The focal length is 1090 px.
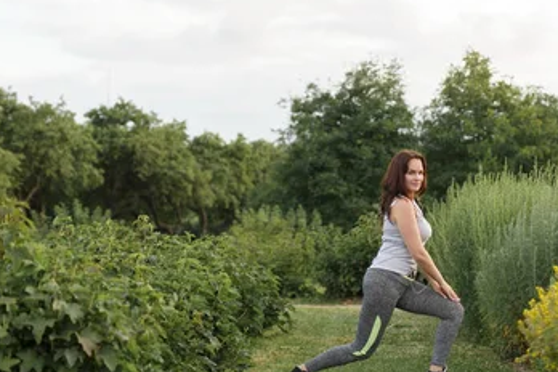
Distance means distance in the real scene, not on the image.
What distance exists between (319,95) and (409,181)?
39.1 metres

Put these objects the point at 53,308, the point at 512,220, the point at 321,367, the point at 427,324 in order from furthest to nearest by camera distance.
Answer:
1. the point at 427,324
2. the point at 512,220
3. the point at 321,367
4. the point at 53,308

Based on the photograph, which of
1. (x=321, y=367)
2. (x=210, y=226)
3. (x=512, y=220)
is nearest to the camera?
(x=321, y=367)

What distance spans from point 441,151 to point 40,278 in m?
40.7

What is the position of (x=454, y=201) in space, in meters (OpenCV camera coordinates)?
(2.30, 0.20, 14.12)

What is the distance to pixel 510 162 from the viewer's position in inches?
1782

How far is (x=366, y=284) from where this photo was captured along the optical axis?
9.06 metres

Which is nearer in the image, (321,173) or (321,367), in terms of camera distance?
(321,367)

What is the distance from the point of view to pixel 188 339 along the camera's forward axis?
858cm

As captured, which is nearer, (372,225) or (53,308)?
(53,308)

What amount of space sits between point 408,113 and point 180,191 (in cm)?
1528

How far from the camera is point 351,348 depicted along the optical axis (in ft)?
29.6

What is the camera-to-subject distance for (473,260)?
12530 mm

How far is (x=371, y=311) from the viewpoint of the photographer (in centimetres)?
898

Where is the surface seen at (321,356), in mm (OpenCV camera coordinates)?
(360, 1444, 9185)

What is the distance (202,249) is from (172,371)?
307cm

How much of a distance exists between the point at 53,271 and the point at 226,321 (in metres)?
3.98

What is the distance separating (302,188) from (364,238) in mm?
22298

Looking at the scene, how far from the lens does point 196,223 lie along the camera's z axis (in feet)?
242

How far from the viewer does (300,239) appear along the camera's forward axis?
67.7 ft

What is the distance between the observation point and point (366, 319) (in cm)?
900

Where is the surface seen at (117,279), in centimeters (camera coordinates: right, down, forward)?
(-102, 60, 698)
